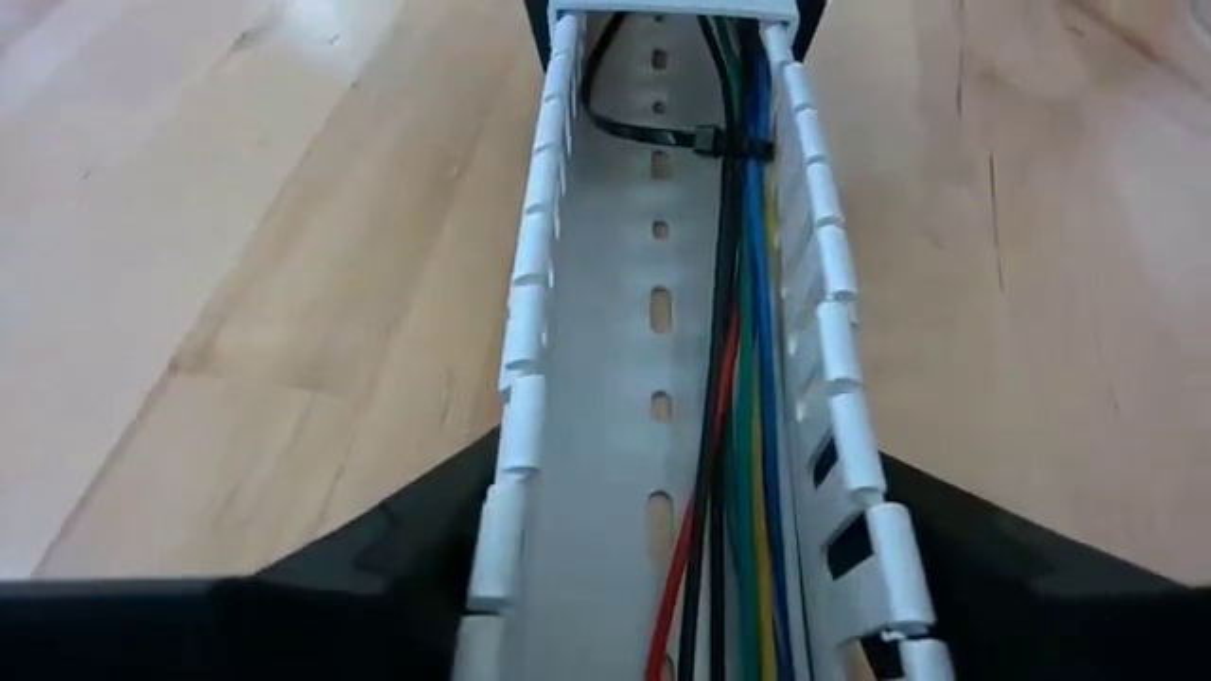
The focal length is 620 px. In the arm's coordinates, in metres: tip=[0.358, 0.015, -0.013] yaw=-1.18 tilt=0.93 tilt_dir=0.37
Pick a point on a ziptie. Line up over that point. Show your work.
Ziptie: pixel (666, 131)
Where the gripper would land: (663, 468)
Error right in the picture ≈ 0.004 m
Error up in the picture ≈ 0.087 m
Picture right, in the arm's axes = (cos(yaw), sin(yaw)) = (cos(-1.18), sin(-1.18)) = (0.381, -0.925)
Picture up, in the arm's axes = (-sin(yaw), cos(yaw)) = (0.925, 0.381)
Move = error right * picture right + error up * picture up = 0.004 * (0.381, -0.925) + 0.087 * (0.925, 0.381) = (0.082, 0.029) m
New position = tip + move = (0.358, 0.015) + (0.082, 0.029) = (0.440, 0.044) m
Length of the move = sqrt(0.082^2 + 0.029^2) = 0.087 m
Already lined up (within 0.02 m)? 0.087 >= 0.02, so no
